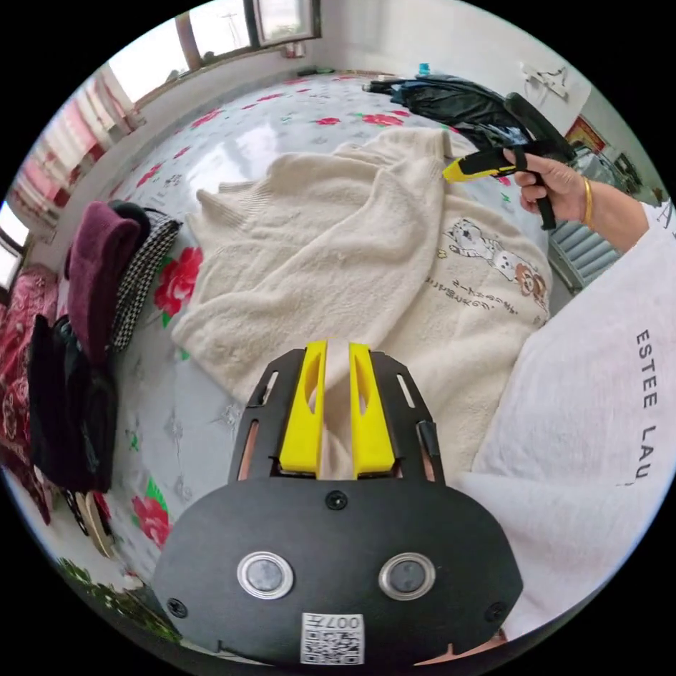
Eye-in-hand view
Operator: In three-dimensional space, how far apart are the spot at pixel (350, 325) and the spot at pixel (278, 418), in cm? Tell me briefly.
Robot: approx 18.7 centimeters
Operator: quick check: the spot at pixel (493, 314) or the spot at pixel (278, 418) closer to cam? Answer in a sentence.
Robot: The spot at pixel (278, 418) is in front.
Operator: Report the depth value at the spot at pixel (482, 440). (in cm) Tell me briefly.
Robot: Looks like 22.0 centimeters.
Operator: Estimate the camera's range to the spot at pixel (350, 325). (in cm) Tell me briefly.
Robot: 25.0 centimeters, roughly.
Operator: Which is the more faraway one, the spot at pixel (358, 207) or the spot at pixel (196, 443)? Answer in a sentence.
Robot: The more distant is the spot at pixel (358, 207).
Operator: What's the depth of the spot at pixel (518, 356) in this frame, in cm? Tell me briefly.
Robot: Somewhere near 23.1 centimeters.
